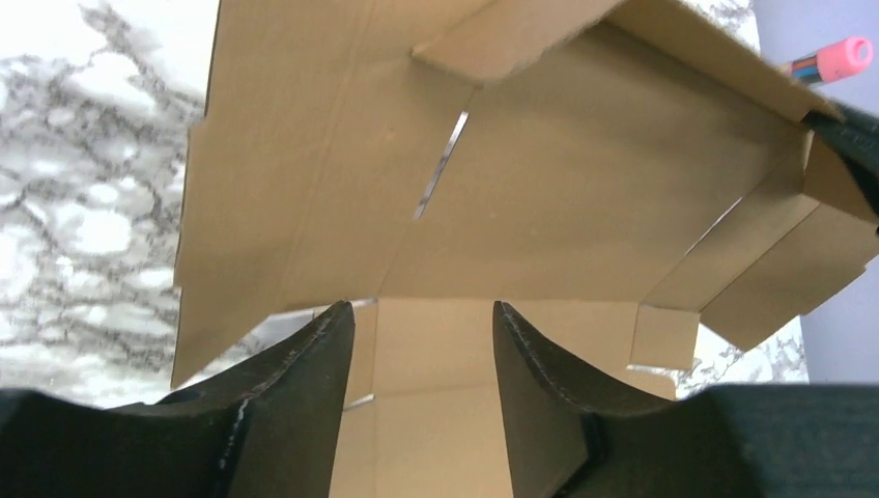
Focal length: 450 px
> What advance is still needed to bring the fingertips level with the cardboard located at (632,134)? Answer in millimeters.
Around 129 millimeters forward.
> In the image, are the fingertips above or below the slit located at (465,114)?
In the image, the fingertips are below the slit located at (465,114).
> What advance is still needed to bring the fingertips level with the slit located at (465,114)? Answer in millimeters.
Around 93 millimeters forward.
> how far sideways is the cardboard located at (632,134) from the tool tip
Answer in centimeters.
11.4 centimeters right to line up with the cardboard located at (632,134).
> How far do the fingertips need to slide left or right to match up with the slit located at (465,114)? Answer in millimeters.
About 18 millimeters right.
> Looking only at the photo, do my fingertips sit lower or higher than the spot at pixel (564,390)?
The fingertips are higher in the photo.
